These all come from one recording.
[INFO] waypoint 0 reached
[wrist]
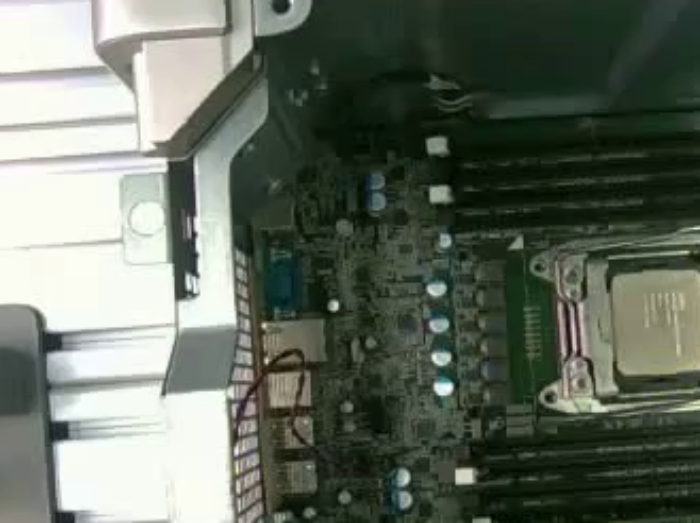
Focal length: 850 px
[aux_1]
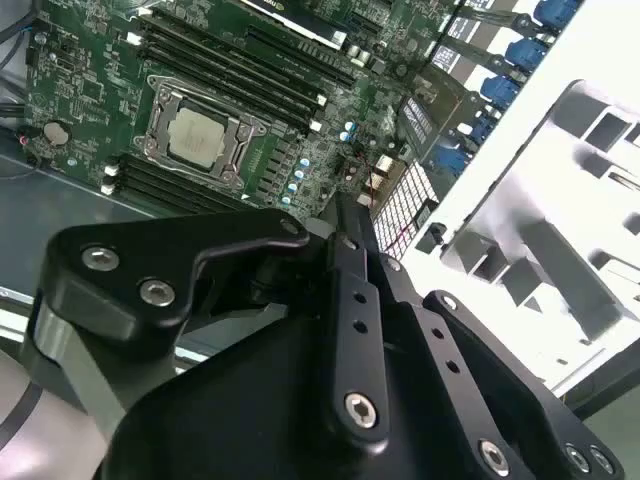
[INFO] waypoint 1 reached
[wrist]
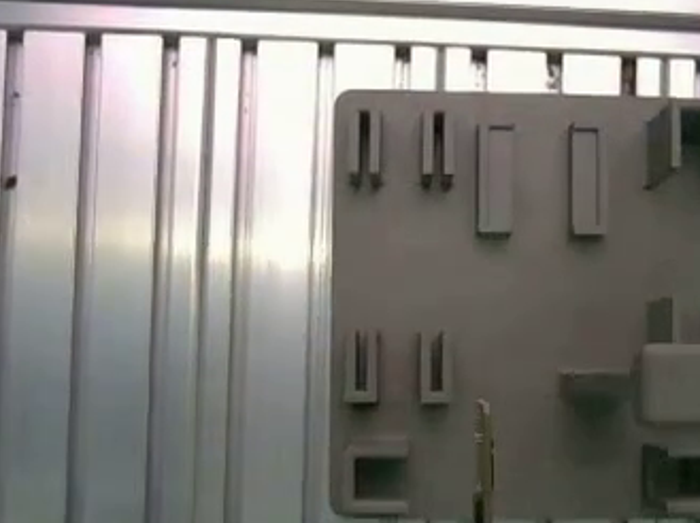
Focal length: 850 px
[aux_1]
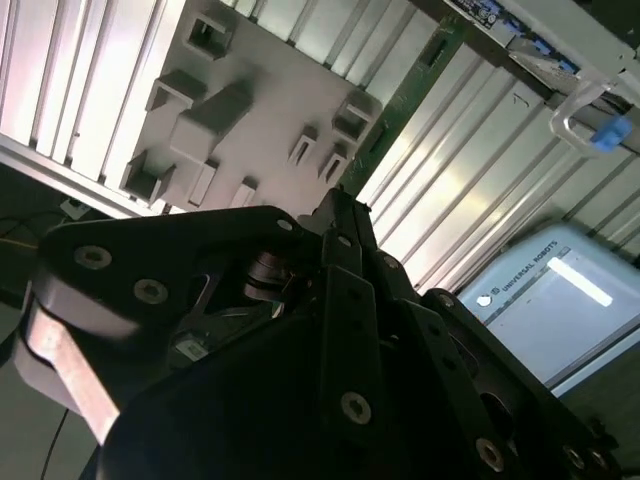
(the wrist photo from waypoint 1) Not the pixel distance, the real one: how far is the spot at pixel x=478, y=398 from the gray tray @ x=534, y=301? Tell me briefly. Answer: Just about 0.058 m.
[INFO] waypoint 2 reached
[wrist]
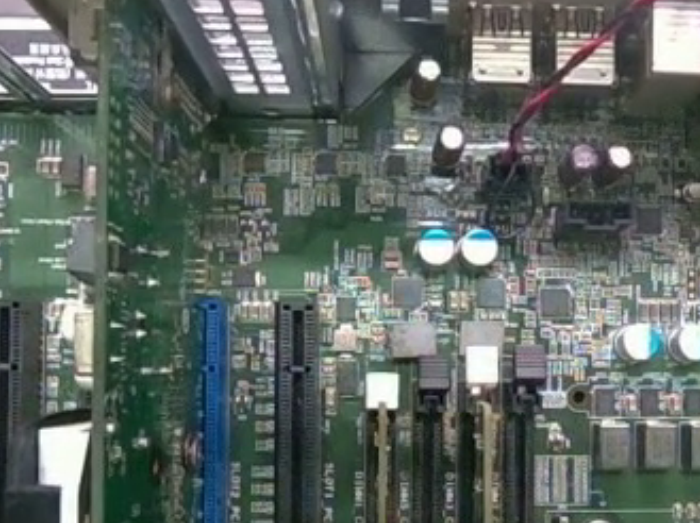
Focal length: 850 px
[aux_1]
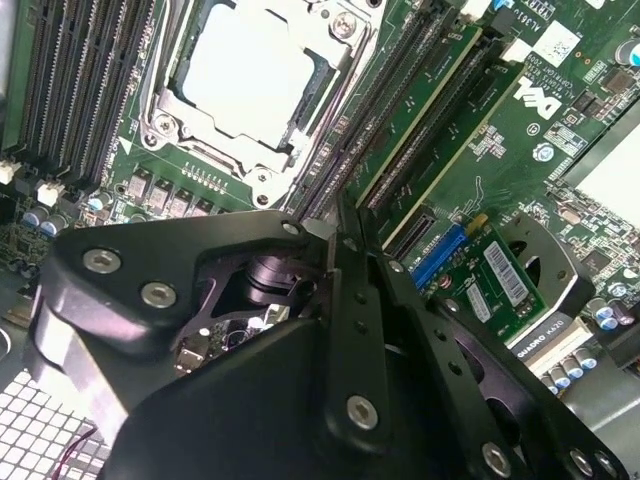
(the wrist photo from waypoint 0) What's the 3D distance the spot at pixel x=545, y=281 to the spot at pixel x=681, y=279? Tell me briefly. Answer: That's roughly 0.057 m.
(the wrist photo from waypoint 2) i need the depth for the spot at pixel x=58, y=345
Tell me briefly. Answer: I'd say 0.192 m.
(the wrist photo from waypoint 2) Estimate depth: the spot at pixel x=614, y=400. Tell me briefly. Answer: 0.184 m from the camera.
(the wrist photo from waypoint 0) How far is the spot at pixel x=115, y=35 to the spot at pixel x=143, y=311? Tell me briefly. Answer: Best guess: 0.181 m.
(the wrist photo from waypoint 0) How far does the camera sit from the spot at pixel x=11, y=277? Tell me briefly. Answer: Looks like 0.392 m.
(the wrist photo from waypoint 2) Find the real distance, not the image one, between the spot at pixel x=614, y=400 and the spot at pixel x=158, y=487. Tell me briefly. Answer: approx 0.101 m
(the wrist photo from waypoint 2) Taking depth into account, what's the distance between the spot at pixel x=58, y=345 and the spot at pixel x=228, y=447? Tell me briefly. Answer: ~0.044 m
